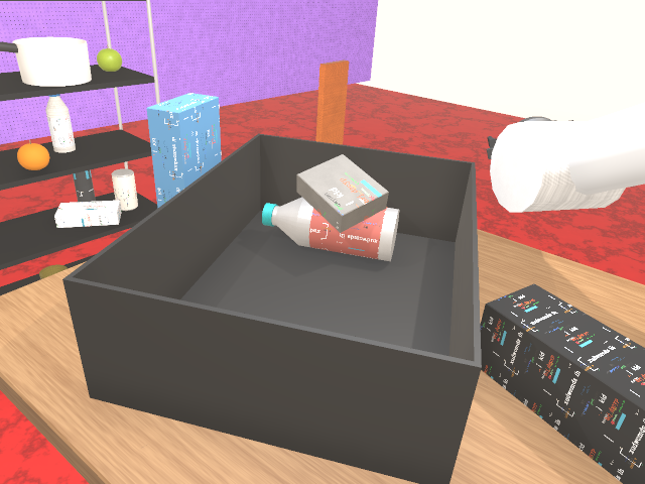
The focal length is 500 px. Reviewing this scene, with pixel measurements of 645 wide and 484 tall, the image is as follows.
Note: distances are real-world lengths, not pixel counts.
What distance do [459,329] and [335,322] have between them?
139 millimetres

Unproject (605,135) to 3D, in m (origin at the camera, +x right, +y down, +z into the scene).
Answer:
(0.273, -0.103, 0.485)

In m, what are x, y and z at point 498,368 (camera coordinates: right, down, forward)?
(0.163, 0.117, 0.463)

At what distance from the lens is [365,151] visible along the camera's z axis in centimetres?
67.9

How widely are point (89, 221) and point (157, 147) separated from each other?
1060mm

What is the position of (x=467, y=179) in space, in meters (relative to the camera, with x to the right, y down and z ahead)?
(0.191, -0.082, 0.661)

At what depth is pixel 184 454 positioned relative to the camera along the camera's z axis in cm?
38.3

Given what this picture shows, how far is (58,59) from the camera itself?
124.1cm

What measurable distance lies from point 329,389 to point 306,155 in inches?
16.44

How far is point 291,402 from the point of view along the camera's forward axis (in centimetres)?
36.7

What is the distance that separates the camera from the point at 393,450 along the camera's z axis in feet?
1.191

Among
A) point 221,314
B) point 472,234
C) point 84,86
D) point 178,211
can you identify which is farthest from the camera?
point 84,86

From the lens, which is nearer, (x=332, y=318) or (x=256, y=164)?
(x=332, y=318)

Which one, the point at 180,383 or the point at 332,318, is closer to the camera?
the point at 180,383

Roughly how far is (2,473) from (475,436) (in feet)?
4.357

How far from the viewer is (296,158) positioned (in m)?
0.709

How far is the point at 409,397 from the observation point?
33.7cm

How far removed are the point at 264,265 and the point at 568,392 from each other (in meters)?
0.360

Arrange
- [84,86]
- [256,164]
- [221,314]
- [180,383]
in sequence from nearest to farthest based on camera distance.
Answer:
[221,314] < [180,383] < [256,164] < [84,86]

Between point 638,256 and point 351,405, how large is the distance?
8.569 feet

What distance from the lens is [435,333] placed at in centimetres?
52.5

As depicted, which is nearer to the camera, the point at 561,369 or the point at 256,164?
the point at 561,369

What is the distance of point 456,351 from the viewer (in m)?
0.436
